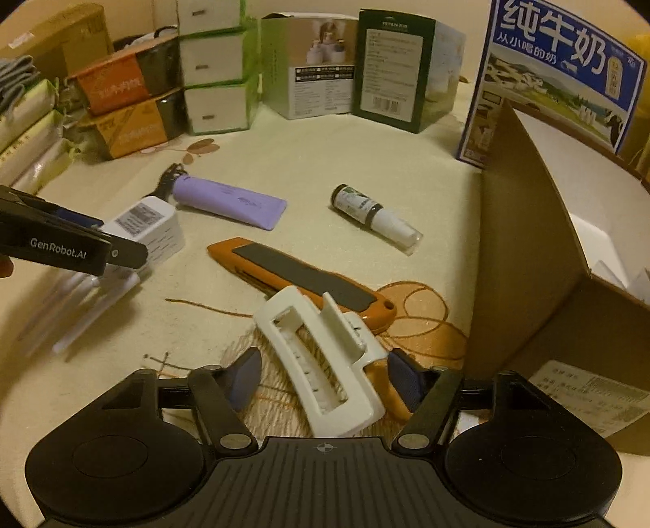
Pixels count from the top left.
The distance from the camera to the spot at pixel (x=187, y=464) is 4.7 cm.
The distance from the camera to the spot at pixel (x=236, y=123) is 40.3 cm.
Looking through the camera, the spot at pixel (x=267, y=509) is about 3.9 cm away.
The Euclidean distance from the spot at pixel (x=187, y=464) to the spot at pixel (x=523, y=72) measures 44.7 cm.
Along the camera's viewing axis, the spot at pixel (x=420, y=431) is 6.1 cm out.
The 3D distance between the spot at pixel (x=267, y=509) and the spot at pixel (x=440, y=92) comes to 59.1 cm.
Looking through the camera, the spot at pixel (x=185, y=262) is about 22.5 cm away.
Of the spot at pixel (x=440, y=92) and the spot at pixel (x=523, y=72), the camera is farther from the spot at pixel (x=440, y=92).
